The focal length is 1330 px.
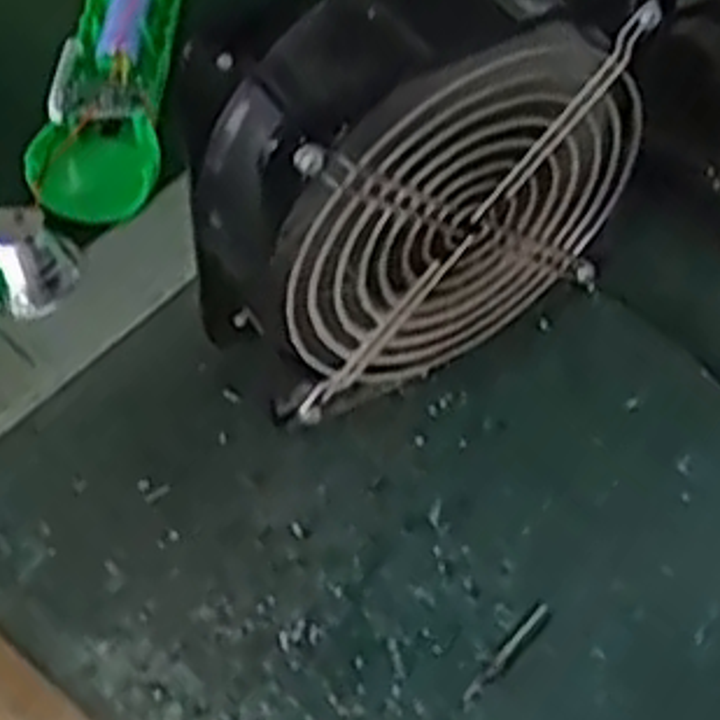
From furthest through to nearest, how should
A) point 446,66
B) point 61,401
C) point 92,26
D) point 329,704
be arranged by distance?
point 92,26 → point 61,401 → point 329,704 → point 446,66

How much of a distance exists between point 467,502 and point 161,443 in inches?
4.04

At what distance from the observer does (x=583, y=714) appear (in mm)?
405

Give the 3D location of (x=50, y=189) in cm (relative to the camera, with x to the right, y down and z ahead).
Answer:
(-11.5, -6.3, 49.0)

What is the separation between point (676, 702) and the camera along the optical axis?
40.9cm

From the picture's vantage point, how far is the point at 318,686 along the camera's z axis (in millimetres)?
404

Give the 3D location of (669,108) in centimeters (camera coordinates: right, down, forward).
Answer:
(10.9, -8.8, 46.4)

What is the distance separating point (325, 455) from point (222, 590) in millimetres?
56

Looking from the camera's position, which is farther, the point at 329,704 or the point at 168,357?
the point at 168,357

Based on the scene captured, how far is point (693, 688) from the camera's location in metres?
0.411

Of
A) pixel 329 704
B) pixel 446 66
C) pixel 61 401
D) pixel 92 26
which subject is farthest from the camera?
pixel 92 26

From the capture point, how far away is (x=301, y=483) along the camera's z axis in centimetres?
43.7

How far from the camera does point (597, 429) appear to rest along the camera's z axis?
454 millimetres

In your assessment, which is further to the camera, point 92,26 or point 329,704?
point 92,26

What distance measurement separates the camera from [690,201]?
1.588 ft

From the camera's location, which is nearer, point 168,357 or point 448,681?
point 448,681

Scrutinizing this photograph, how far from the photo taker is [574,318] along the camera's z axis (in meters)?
0.471

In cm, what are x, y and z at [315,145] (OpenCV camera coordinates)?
(-1.1, -5.6, 34.2)

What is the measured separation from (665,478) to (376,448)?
0.097 metres

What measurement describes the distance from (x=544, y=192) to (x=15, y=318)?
191 millimetres

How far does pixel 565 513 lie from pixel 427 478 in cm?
4.6

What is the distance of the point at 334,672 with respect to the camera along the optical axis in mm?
407

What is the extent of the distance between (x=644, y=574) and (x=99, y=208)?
0.232 metres
